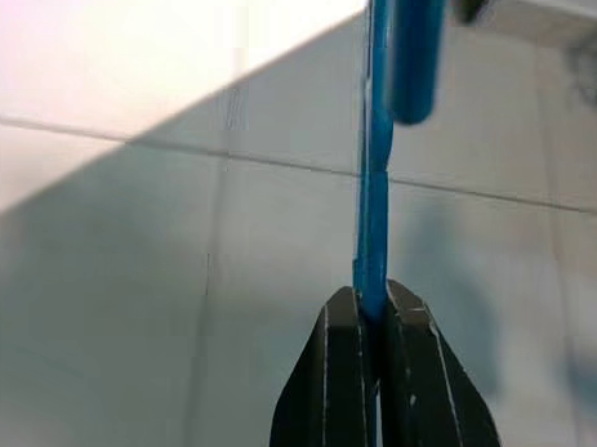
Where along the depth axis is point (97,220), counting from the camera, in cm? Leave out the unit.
83.4
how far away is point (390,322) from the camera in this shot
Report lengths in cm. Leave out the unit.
8.6
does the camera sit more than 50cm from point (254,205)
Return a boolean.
True
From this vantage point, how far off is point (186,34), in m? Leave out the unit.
0.933
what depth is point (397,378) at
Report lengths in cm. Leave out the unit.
7.5
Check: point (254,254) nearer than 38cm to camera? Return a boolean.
False
